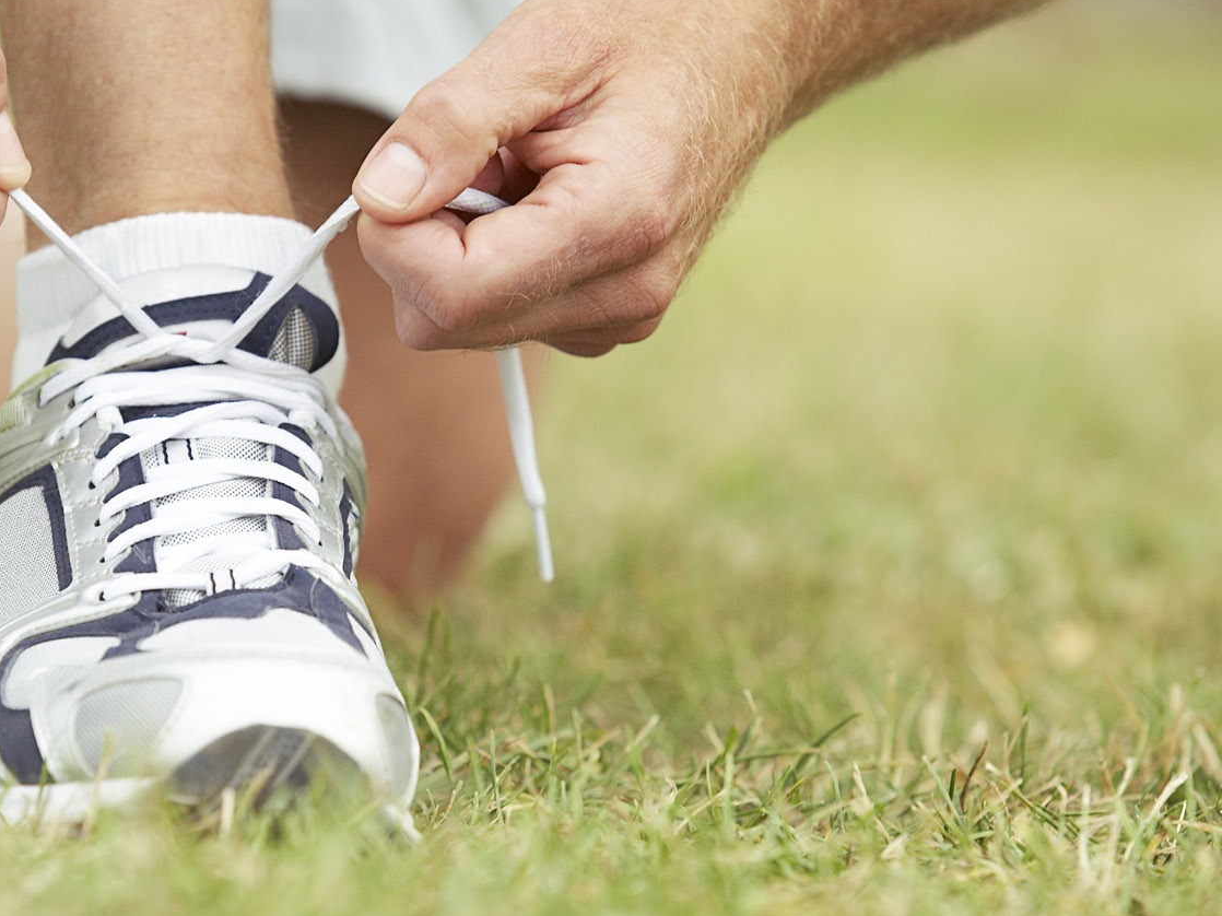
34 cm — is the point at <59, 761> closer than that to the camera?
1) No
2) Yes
1)
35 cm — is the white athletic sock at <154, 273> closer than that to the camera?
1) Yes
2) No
2)
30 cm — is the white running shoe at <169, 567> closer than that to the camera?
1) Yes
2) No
2)
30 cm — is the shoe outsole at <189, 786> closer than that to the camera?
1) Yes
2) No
2)
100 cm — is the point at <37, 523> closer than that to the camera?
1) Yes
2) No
1)
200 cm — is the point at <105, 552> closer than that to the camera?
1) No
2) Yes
2)
